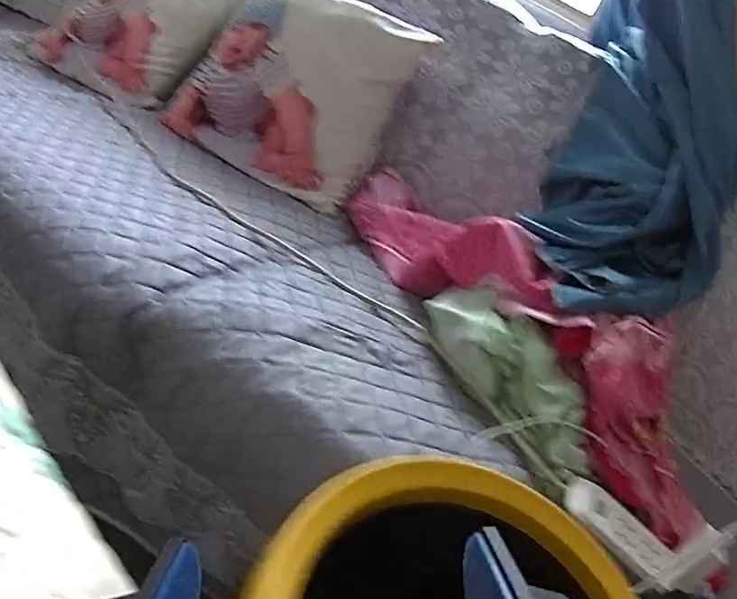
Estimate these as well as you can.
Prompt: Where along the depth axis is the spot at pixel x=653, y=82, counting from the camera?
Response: It's 822 millimetres away.

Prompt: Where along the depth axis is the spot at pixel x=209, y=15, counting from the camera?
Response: It's 982 millimetres away.

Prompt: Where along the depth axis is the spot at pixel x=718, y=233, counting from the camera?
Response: It's 739 millimetres away.

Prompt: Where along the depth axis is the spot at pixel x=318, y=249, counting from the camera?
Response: It's 766 millimetres away.

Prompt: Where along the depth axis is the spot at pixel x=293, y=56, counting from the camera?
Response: It's 877 millimetres away.

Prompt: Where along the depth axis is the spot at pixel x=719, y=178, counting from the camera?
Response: It's 748 millimetres away.

